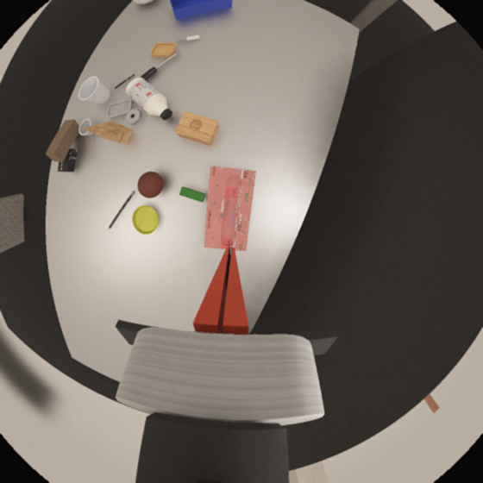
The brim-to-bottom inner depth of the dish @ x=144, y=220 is 1.0 cm.
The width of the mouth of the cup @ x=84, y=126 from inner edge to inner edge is 4.2 cm.
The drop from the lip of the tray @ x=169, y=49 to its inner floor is 0.9 cm.
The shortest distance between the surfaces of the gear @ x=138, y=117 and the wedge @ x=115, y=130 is 1.0 cm.
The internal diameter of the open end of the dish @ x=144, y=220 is 7.5 cm.
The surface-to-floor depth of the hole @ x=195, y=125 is 1.0 cm.
